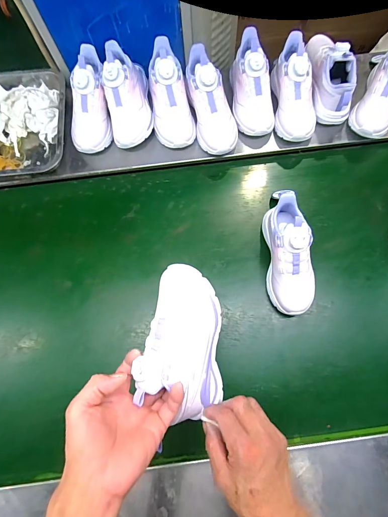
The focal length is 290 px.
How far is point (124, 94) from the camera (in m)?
0.560
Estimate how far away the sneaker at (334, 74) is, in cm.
59.7
